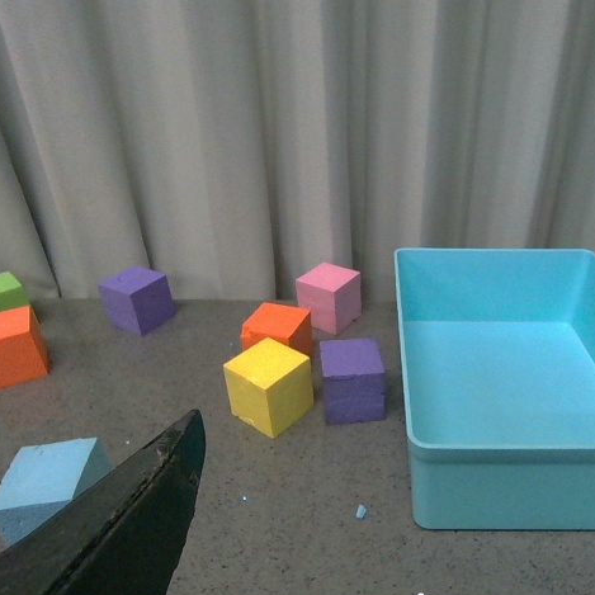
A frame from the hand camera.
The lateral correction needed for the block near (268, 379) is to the left.
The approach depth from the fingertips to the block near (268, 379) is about 28 centimetres.
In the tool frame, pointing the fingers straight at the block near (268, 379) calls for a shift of 9 centimetres to the left and 21 centimetres down.
